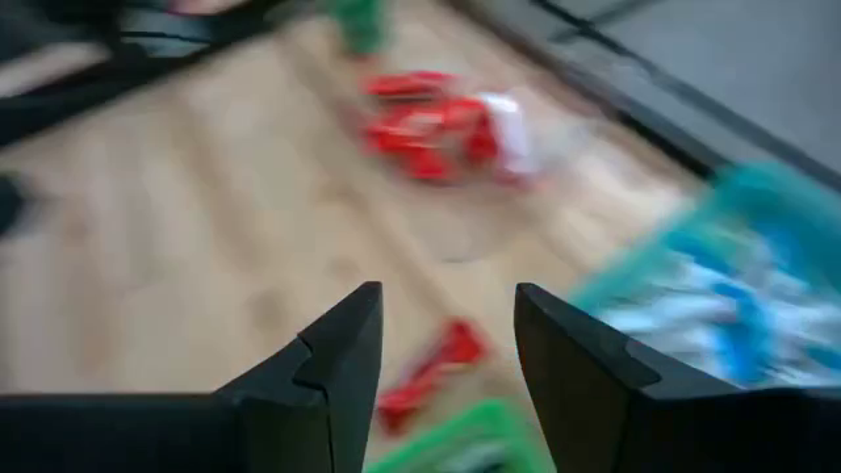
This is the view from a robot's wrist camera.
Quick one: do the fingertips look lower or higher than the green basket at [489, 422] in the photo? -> higher
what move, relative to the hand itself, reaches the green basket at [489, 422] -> right by 2.5 centimetres, then down by 10.9 centimetres, then forward by 7.3 centimetres
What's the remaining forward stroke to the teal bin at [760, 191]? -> about 16.8 centimetres
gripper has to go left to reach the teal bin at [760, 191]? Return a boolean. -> false
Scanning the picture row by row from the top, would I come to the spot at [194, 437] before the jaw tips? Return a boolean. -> false
